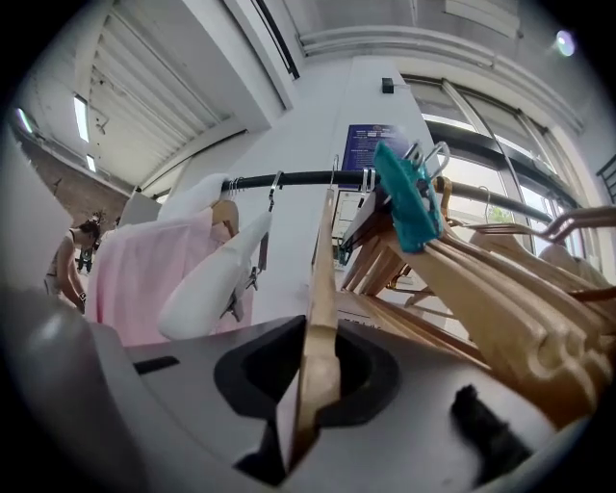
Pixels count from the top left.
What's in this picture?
A fisheye view from a gripper near a clothes rail in a bright room, with hangers and some garments on the rail.
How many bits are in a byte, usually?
Eight bits
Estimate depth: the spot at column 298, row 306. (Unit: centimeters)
51
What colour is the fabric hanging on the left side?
It's pale pink.
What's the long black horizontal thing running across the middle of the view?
It's a clothes rail.
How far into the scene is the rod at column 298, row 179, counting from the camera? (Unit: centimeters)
25
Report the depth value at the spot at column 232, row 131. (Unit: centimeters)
109
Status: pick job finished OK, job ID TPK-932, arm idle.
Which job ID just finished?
TPK-932
